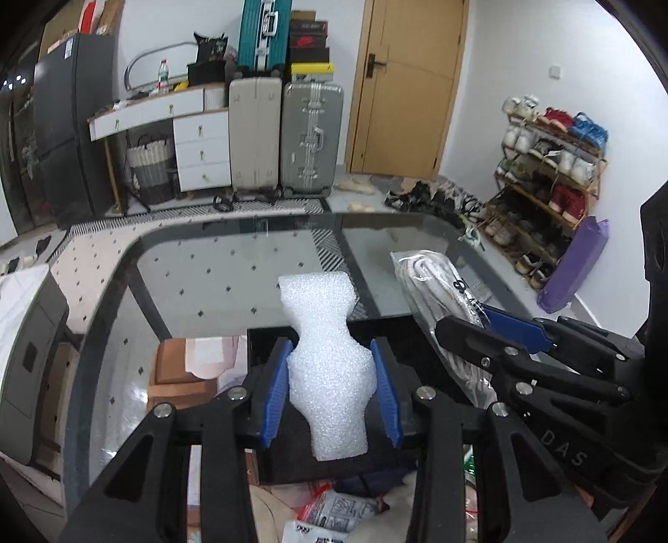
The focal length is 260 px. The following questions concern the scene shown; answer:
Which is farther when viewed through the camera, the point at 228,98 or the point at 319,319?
the point at 228,98

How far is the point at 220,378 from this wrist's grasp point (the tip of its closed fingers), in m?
0.154

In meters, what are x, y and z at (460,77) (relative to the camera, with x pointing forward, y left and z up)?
(1.514, -1.116, 1.751)

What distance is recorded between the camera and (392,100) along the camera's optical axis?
165.2cm

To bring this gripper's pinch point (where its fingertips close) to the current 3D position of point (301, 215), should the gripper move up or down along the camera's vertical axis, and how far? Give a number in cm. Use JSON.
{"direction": "up", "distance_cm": 15.6}

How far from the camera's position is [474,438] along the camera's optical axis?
0.061m

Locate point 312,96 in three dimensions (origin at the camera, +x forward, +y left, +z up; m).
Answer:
(1.146, 0.111, 0.990)

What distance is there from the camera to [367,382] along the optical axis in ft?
0.338

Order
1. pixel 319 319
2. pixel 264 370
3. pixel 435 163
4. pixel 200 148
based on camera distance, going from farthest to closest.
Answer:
1. pixel 435 163
2. pixel 200 148
3. pixel 319 319
4. pixel 264 370

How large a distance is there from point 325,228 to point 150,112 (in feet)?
4.553

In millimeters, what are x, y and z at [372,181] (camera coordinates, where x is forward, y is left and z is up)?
(1934, -317, 771)

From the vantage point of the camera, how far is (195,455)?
126 mm

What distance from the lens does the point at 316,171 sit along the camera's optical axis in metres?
1.460

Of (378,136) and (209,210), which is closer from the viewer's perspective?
(209,210)

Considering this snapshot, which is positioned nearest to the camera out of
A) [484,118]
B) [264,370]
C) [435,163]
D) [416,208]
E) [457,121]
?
[264,370]

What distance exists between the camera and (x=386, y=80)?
4.999 ft

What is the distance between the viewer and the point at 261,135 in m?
1.261

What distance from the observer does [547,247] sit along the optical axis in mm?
1001

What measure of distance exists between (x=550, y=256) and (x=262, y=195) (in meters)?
1.708

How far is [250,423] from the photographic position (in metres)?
0.067

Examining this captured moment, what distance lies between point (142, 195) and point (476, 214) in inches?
92.50

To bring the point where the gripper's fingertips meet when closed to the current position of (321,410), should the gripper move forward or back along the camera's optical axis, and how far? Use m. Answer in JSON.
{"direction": "back", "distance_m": 0.037}

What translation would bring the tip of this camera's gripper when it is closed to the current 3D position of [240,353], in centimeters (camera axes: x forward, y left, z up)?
(11.4, 9.5, -4.3)

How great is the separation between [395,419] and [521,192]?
1.570 metres

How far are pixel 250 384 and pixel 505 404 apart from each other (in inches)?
3.47

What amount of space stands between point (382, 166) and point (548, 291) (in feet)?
5.391

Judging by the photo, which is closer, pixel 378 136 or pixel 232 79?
pixel 232 79
